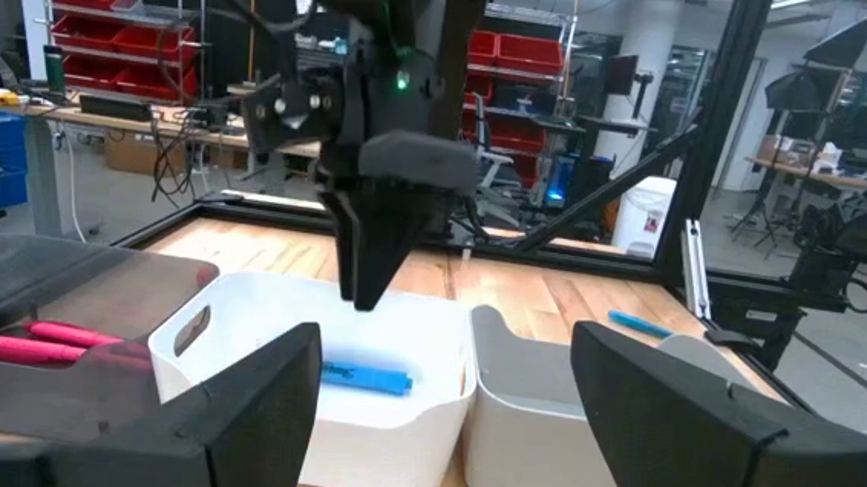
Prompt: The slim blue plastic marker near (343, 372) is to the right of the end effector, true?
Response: no

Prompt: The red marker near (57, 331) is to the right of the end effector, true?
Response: no

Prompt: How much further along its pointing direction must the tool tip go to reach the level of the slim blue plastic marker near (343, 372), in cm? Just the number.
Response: 25.1

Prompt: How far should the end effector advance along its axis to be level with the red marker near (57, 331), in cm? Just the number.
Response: 25.5

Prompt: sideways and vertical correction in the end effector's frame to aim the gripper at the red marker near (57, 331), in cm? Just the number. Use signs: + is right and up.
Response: -29.3, -13.2

